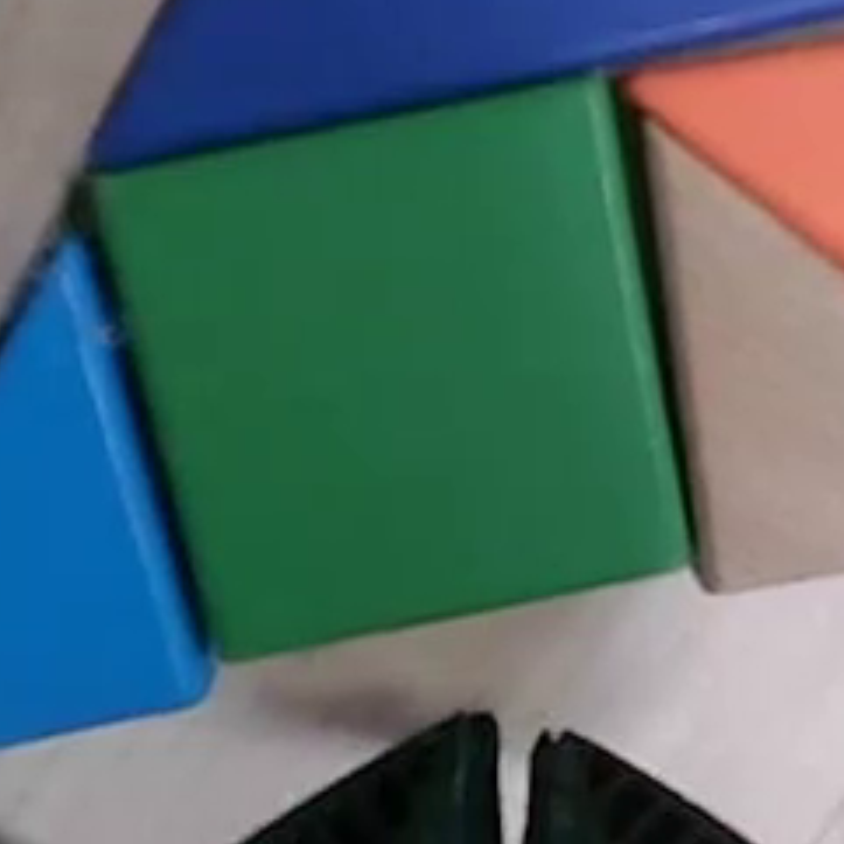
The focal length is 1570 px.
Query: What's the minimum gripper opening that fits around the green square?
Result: approx. 3.7 cm
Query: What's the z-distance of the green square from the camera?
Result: approx. 11.4 cm
